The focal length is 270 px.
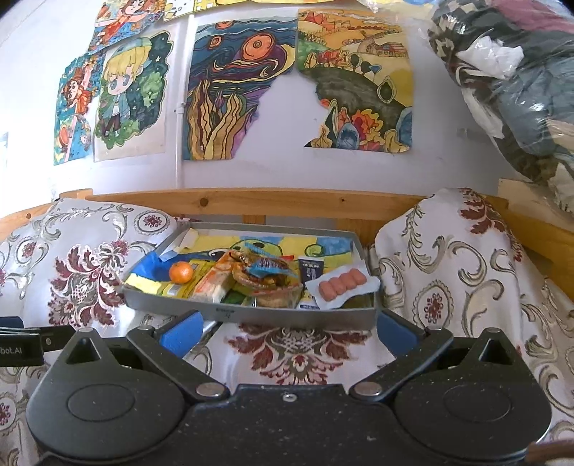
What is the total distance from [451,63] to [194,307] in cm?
56.8

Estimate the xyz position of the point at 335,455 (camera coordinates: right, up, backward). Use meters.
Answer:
(0.008, -0.039, -0.034)

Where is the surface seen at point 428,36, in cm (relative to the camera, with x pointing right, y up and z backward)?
(25.6, 36.7, -34.3)

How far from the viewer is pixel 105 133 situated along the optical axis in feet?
1.967

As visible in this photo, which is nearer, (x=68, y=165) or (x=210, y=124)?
(x=210, y=124)

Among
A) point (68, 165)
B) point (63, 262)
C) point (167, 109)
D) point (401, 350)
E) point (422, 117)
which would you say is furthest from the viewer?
point (68, 165)

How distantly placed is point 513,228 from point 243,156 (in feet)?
1.982

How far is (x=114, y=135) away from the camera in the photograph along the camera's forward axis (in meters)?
0.599

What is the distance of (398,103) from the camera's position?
517 millimetres

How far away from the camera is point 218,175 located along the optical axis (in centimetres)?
60.2

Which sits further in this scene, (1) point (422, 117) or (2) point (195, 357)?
(1) point (422, 117)

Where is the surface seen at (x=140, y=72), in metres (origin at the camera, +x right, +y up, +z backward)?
(-0.394, 0.440, -0.554)

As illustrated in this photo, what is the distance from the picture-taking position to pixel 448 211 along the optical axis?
14.16 inches

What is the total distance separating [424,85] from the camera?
496mm

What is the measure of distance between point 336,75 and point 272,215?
0.345m

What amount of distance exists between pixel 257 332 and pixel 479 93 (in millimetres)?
522

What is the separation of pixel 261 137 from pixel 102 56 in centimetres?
62.1

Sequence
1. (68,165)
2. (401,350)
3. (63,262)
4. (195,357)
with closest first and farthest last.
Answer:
1. (401,350)
2. (195,357)
3. (63,262)
4. (68,165)

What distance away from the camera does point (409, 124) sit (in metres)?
0.527

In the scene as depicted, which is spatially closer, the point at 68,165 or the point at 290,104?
the point at 290,104

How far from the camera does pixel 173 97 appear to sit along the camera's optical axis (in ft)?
1.846

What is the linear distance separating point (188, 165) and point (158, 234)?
8.31 inches

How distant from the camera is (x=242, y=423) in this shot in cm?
4.3
